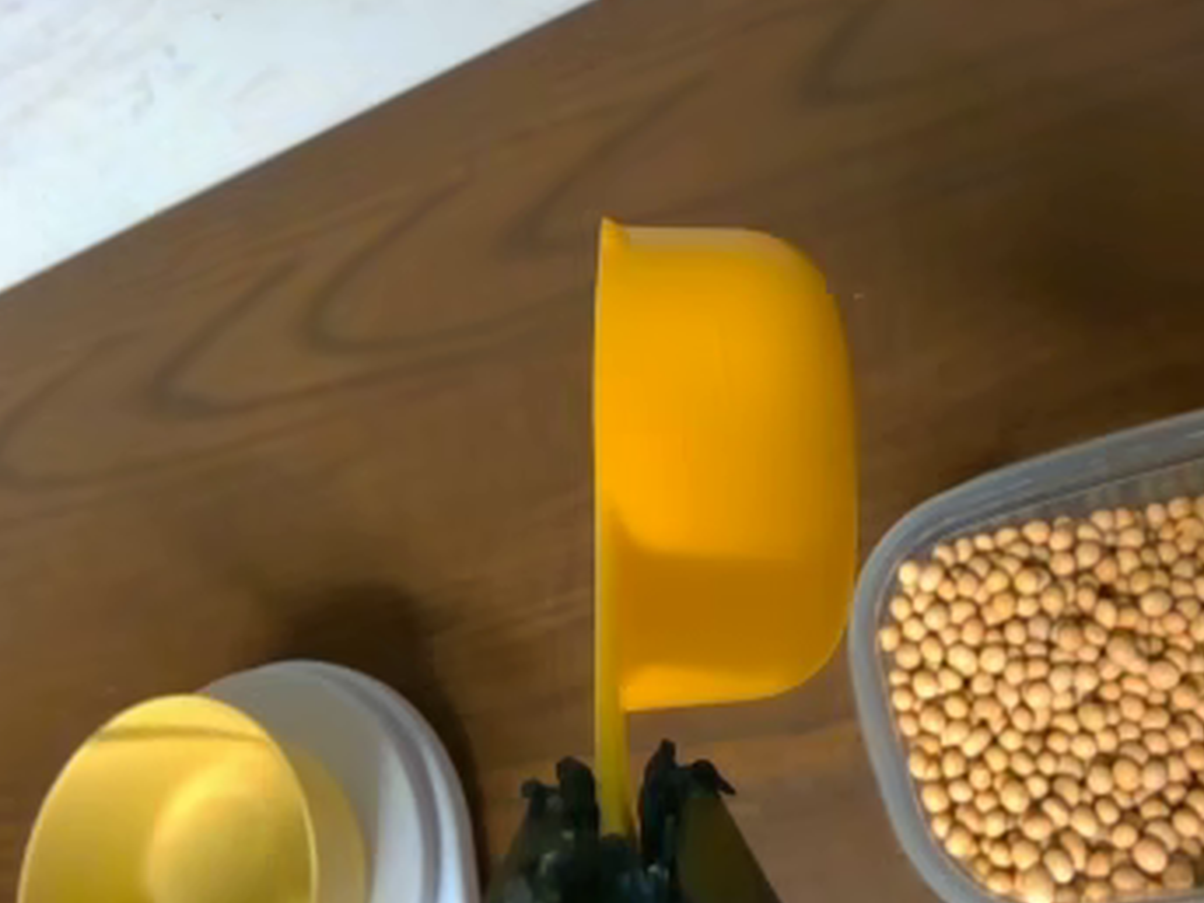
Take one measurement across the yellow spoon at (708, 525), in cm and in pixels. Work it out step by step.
Physical span: about 2.5 cm
Opposite edges: (597, 526), (853, 524)
Span in pixels = sqrt((853 - 597)^2 + (526 - 524)^2) = 256 px
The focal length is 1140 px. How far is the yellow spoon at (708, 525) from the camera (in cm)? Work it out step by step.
Depth = focal length * physical span / span in pixels = 1140 * 2.5 / 256 = 11.1 cm
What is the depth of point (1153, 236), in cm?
36.9
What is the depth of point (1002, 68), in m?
0.410
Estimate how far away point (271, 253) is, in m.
0.534
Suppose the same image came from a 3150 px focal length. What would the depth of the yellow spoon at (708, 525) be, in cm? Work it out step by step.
Depth = focal length * physical span / span in pixels = 3150 * 2.5 / 256 = 30.8 cm
